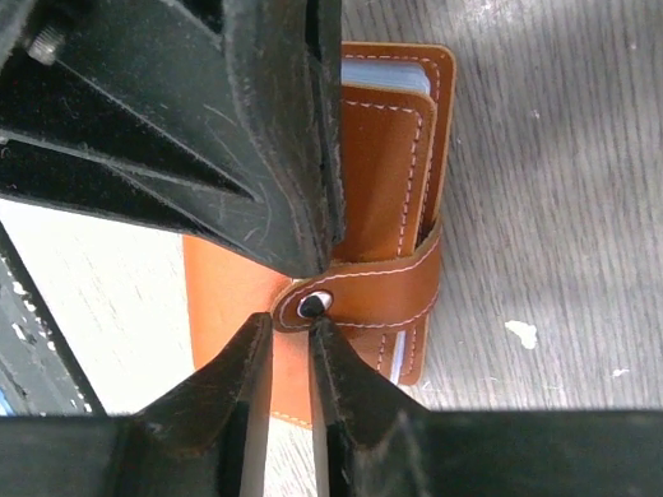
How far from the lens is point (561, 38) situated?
0.413 feet

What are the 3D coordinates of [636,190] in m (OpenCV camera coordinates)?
(0.072, -0.014, 0.135)

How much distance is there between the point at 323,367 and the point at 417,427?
0.223 ft

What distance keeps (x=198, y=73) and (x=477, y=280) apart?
0.358 ft

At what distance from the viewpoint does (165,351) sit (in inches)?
8.58

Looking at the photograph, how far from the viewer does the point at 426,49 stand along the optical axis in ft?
0.434

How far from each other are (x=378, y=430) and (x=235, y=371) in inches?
1.37

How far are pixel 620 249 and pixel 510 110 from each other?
45 millimetres

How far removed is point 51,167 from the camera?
0.320ft

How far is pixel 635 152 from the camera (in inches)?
5.18

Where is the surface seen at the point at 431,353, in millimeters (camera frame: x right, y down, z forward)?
(31, 33, 175)

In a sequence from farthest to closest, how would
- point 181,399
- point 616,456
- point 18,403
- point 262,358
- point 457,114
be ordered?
point 18,403 → point 457,114 → point 262,358 → point 181,399 → point 616,456

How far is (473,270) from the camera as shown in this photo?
6.22 inches

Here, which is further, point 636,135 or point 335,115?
point 636,135

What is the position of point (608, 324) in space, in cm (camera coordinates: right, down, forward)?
(7.5, 2.1, 15.2)

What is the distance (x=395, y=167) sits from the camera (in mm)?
121

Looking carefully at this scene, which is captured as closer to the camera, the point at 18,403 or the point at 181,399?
the point at 181,399

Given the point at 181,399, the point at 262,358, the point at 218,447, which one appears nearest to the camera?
the point at 218,447

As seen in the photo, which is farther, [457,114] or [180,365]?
[180,365]

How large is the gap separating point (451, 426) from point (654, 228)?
0.414 ft

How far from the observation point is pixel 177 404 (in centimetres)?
8.3

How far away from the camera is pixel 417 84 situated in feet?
0.417

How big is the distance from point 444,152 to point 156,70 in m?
0.085
